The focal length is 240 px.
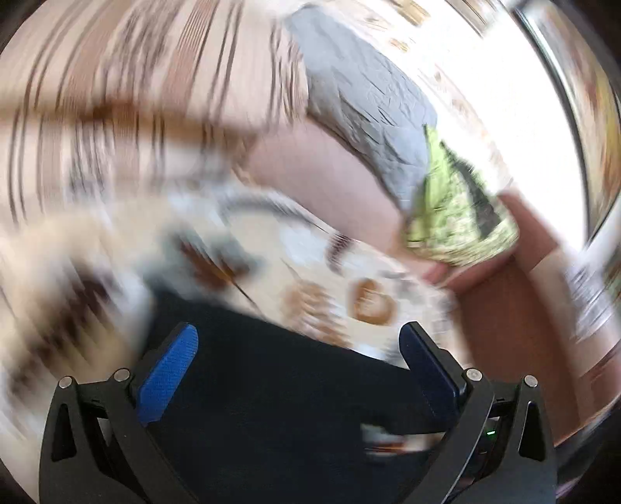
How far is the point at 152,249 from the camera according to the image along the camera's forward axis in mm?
227

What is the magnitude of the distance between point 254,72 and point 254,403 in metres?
0.343

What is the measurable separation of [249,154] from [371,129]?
276mm

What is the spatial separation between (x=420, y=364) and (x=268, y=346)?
0.184 metres

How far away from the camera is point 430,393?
0.073 metres

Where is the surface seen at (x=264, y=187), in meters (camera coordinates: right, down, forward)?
(-0.072, -0.141, 0.501)

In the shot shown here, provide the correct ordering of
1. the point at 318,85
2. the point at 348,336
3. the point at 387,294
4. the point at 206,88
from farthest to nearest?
the point at 387,294, the point at 318,85, the point at 348,336, the point at 206,88

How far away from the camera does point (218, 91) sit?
18.8 cm

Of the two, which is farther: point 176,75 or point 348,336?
point 348,336

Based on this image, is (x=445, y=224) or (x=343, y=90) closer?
(x=343, y=90)

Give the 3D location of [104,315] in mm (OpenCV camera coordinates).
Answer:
(-173, 55, 155)

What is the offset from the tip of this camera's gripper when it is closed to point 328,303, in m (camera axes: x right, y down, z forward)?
(0.047, 0.042, 0.229)

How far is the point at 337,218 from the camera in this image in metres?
0.579

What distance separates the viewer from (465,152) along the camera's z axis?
69.2 cm

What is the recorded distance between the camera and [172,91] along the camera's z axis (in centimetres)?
15.8

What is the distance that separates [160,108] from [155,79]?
3.1 centimetres

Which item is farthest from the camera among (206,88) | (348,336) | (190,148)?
(348,336)

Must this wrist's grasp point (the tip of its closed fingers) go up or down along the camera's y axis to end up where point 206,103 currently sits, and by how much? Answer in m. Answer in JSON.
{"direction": "up", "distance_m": 0.182}

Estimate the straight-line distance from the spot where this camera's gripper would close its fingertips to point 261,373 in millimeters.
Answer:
125

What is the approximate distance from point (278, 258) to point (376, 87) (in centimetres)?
47.1

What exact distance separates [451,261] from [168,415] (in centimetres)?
77.7

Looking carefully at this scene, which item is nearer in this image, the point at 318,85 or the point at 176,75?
the point at 176,75

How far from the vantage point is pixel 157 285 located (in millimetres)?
207

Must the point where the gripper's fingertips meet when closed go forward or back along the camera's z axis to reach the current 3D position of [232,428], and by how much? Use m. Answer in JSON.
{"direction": "forward", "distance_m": 0.030}

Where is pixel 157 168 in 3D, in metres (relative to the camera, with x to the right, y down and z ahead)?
(-0.174, -0.105, 0.246)

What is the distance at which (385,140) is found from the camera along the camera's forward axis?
47.4 cm

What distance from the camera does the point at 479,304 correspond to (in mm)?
680
